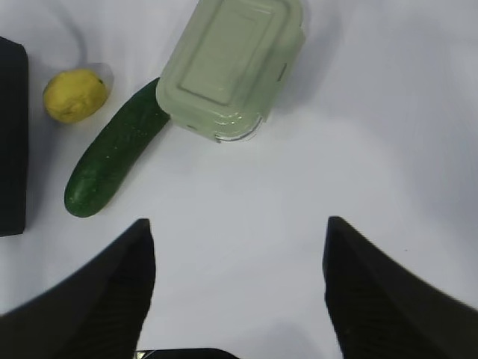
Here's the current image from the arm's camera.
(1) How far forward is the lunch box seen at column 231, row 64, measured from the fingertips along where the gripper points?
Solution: 21.9 centimetres.
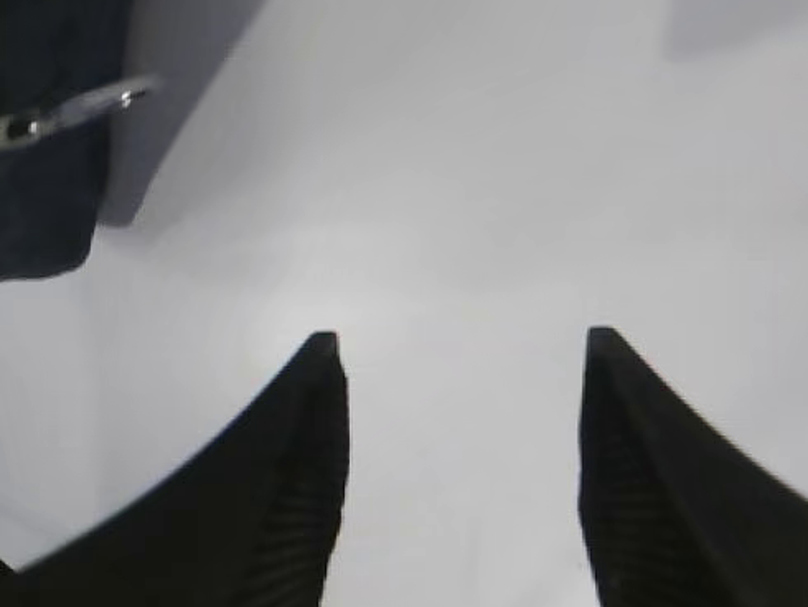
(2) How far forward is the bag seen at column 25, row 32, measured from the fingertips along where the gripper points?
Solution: 7.5 centimetres.
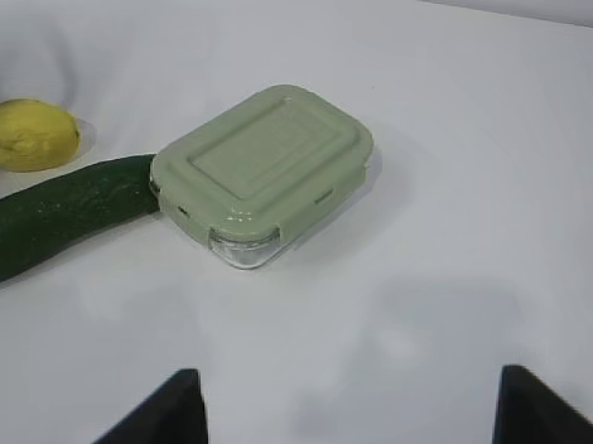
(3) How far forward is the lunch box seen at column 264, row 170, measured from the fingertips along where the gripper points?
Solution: 29.4 centimetres.
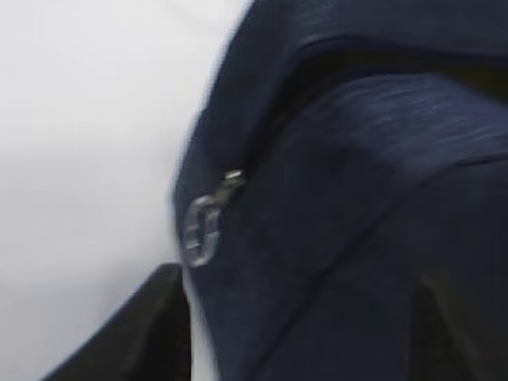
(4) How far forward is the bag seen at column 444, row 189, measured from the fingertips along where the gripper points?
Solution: 9.1 centimetres.
